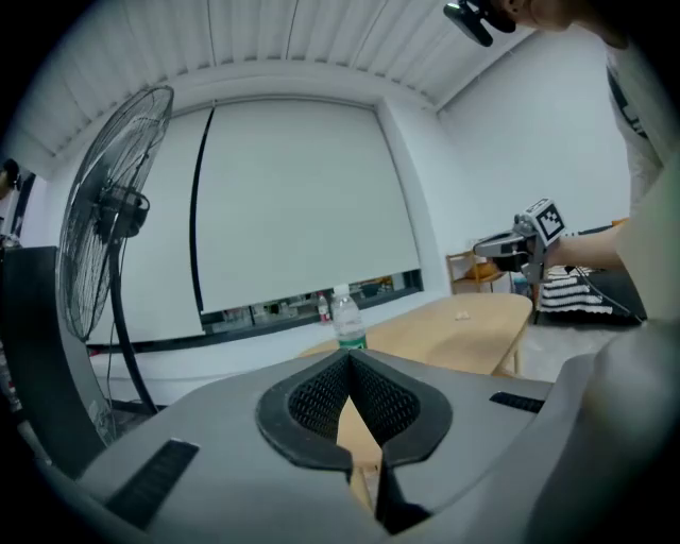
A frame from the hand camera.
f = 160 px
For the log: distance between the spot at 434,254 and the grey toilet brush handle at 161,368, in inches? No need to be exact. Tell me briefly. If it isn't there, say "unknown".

unknown

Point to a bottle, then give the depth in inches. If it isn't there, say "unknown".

345,325, 12 inches

